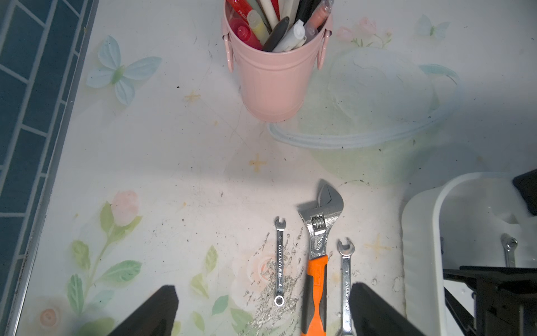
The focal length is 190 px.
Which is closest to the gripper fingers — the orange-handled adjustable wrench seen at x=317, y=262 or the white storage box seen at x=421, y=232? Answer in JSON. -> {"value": "orange-handled adjustable wrench"}
